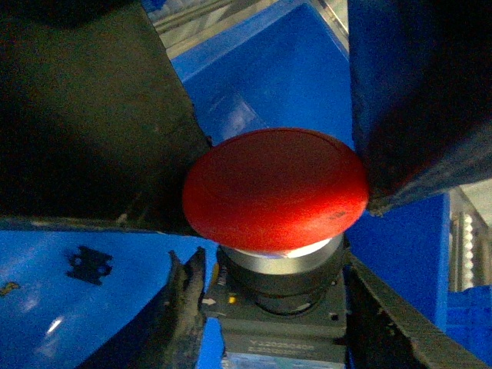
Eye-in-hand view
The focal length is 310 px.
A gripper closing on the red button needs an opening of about 4.1 cm.
